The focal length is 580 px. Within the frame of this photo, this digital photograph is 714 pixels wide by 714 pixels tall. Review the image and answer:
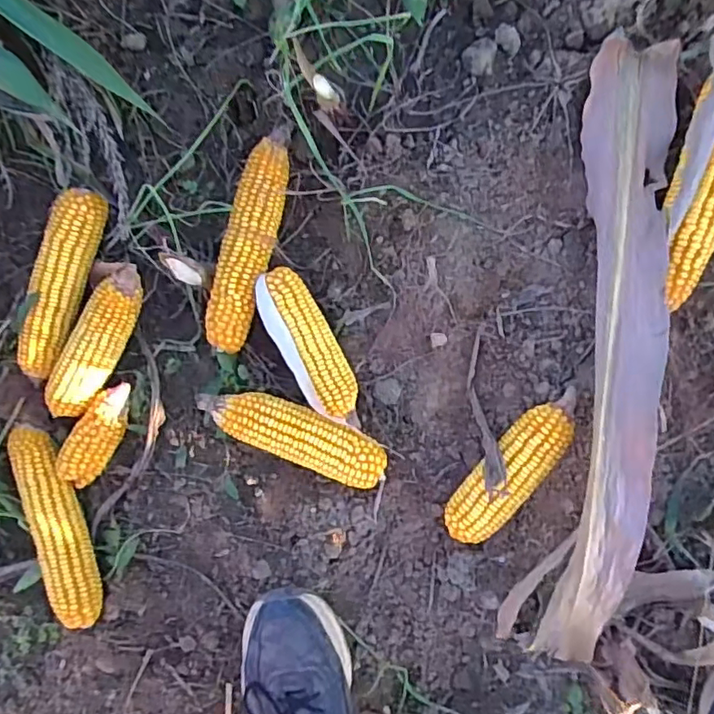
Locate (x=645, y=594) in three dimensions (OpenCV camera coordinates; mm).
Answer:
(280, 231, 563)

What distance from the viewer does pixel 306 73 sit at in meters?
0.50

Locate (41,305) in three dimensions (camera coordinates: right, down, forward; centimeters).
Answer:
(-31.8, -5.2, 58.4)

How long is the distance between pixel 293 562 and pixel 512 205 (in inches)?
16.22

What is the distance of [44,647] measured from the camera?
649 mm

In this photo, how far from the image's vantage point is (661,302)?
1.593 ft

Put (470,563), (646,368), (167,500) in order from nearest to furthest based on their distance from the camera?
1. (646,368)
2. (470,563)
3. (167,500)

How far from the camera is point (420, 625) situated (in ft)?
1.90

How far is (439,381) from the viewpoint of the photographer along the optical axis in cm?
57.9

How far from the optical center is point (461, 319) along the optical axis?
564 millimetres

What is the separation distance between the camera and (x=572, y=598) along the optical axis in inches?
19.58

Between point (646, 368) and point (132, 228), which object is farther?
point (132, 228)

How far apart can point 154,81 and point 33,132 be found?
0.442 feet

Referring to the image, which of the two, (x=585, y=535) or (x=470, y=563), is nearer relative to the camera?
(x=585, y=535)

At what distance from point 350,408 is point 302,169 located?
9.58 inches

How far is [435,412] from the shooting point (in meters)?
0.58

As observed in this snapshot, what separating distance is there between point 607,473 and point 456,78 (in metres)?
0.39

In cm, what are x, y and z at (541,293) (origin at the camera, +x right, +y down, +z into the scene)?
(17.4, -6.0, 54.8)

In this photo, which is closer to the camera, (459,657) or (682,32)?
(682,32)

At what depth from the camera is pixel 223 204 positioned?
23.28 inches

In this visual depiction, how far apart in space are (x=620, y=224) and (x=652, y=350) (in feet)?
0.38

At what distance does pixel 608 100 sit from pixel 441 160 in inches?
6.01

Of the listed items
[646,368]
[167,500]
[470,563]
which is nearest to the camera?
[646,368]
